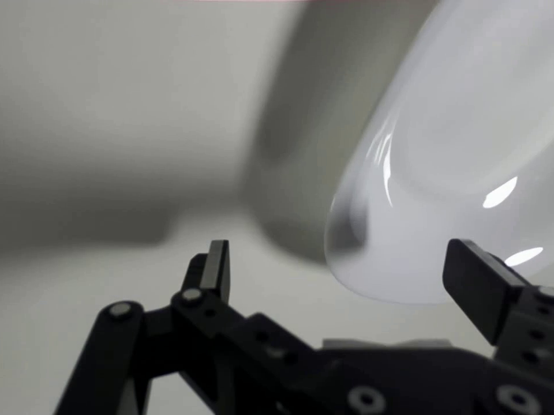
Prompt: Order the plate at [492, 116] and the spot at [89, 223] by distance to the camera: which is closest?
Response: The spot at [89, 223].

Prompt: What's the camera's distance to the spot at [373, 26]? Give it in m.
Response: About 0.144 m.

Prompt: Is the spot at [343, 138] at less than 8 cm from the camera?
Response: No.

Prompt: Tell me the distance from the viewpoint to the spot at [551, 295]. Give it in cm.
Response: About 11.5 cm.

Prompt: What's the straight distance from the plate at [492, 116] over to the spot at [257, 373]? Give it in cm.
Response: About 17.5 cm.

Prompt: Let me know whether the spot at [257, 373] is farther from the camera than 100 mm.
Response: No.

